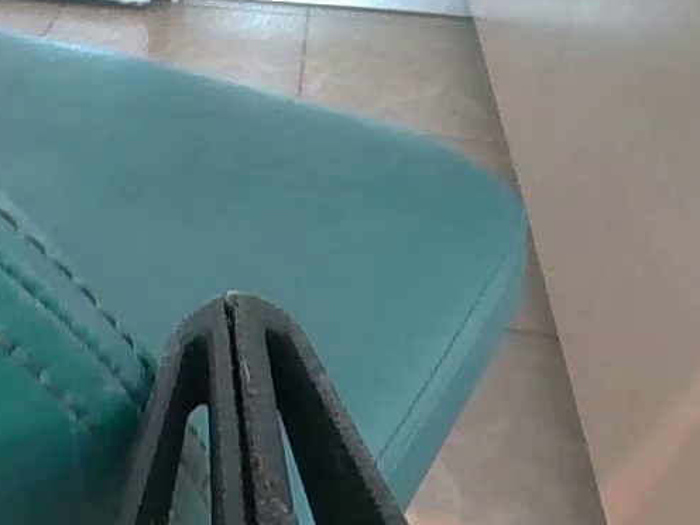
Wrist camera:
Query: What's the depth to point <376, 76>?
Result: 214.8 cm
Query: please estimate depth for point <640, 213>
Result: 104.4 cm
Query: Which object, point <520, 453> or point <514, 143>, has more distance to the camera?
Result: point <514, 143>
Query: camera to point <654, 7> distance pls
Result: 110.0 cm
Query: Say how far point <514, 143> is from point <654, 7>.
Result: 60.4 cm
